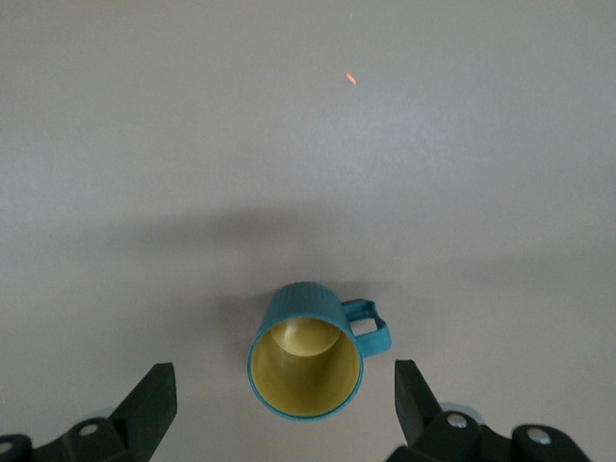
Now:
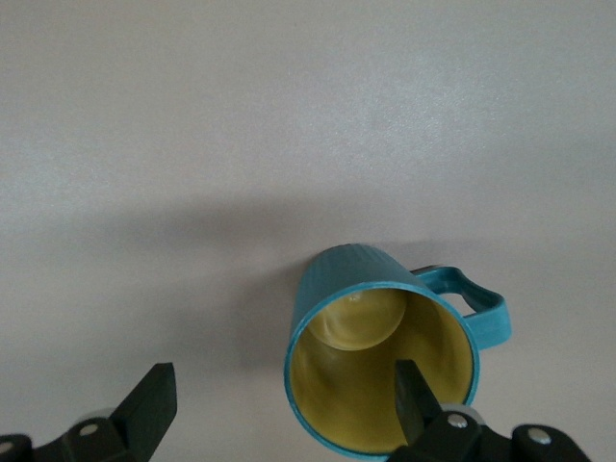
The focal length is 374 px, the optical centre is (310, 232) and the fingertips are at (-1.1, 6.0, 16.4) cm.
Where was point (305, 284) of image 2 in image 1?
[272, 306]
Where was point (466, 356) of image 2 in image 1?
[357, 367]
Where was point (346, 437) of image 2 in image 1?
[285, 407]
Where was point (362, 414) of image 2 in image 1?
[299, 396]
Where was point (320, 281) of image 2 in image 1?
[282, 306]
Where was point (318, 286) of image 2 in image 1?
[280, 308]
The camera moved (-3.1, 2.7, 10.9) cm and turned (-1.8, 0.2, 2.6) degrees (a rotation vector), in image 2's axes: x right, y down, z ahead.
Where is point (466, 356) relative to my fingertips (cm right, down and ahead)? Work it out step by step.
In image 1: (357, 367)
Lens distortion: small
With the camera's turn undone = (357, 367) rotated by (1.8, -0.2, -2.6) degrees = (361, 352)
Disparity in x = 361 - 466 = -105 px
Pixels from centre = 361 - 310 = 51 px
Depth = (focal length * move right - pixels from centre * move ahead) / disparity = (374 * (-3.1) - 51 * 10.9) / (-105) = (-1159.4 - 555.9) / (-105) = -1715.3 / (-105) = 16.3 cm
Right of the camera = (x - centre x) * depth / focal length = (466 - 310) * 16.3 / 374 = 6.8 cm
Down from the camera = (y - centre y) * depth / focal length = (356 - 232) * 16.3 / 374 = 5.4 cm
Offset = (right, down, depth) - fingertips = (6.8, 5.4, 16.3) - (-1.1, 6.0, 16.4) = (7.9, -0.6, -0.1) cm
Between the fingers? no
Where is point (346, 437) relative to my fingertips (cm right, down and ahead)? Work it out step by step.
In image 1: (285, 407)
Lens distortion: small
With the camera's turn undone = (285, 407) rotated by (1.8, -0.2, -2.6) degrees = (292, 394)
Disparity in x = 292 - 346 = -54 px
Pixels from centre = 292 - 310 = -18 px
Depth = (focal length * move right - pixels from centre * move ahead) / disparity = (374 * (-3.1) - (-18) * 10.9) / (-54) = (-1159.4 - (-196.2)) / (-54) = -963.2 / (-54) = 17.8 cm
Right of the camera = (x - centre x) * depth / focal length = (346 - 310) * 17.8 / 374 = 1.7 cm
Down from the camera = (y - centre y) * depth / focal length = (437 - 232) * 17.8 / 374 = 9.8 cm
Offset = (right, down, depth) - fingertips = (1.7, 9.8, 17.8) - (-1.1, 6.0, 16.4) = (2.8, 3.8, 1.4) cm
Between the fingers? no
